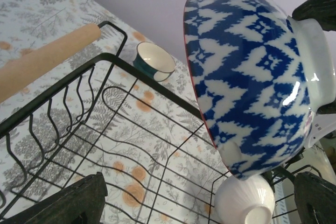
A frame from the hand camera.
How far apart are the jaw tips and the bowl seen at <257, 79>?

5.5 centimetres

